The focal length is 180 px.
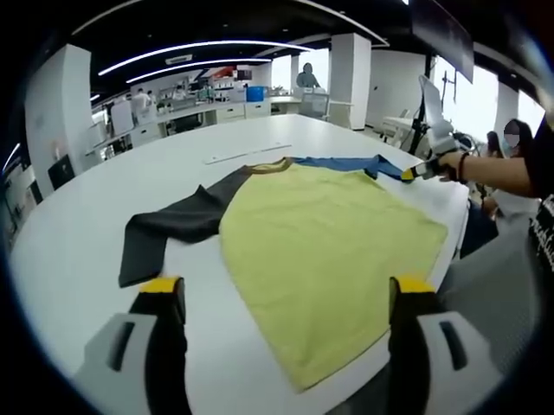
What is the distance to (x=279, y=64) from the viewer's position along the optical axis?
5.746 meters

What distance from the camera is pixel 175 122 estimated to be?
8.162 feet

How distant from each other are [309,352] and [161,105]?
565.9cm

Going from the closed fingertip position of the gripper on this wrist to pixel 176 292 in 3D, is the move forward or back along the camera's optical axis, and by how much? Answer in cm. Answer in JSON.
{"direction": "back", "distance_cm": 4.7}

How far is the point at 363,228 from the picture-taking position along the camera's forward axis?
0.285 meters

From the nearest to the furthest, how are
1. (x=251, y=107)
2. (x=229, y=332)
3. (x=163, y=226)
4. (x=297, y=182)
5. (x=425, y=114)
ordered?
(x=229, y=332) → (x=163, y=226) → (x=297, y=182) → (x=425, y=114) → (x=251, y=107)

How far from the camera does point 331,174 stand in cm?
42.9

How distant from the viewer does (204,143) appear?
26.35 inches

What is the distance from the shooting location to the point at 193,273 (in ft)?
0.695

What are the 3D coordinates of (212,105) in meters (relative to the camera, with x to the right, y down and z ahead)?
(-1.142, -1.548, 2.433)

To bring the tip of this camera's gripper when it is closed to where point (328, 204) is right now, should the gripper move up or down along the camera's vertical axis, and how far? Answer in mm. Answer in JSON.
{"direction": "up", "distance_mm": 47}

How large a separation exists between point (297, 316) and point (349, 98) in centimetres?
459.5

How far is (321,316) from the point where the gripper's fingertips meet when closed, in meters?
0.099

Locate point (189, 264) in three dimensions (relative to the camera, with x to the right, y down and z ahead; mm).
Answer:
(-135, 88, 223)

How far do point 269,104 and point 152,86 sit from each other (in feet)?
17.994

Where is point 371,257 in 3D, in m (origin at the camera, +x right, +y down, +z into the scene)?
(0.127, 0.079, 0.237)

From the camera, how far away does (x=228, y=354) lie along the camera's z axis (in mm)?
132

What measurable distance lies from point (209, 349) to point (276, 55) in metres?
8.080

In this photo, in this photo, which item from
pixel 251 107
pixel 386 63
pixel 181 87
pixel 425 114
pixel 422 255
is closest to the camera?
pixel 422 255

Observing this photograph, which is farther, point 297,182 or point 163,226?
point 297,182

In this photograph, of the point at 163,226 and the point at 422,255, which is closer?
the point at 422,255

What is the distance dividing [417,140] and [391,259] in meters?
0.866

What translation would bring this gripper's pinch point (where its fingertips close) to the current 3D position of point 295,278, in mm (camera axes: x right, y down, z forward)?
(16, 44, 89)

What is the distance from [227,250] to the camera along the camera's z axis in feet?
0.810

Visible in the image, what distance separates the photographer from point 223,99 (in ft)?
15.439

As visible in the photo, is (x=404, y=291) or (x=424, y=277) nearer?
(x=404, y=291)
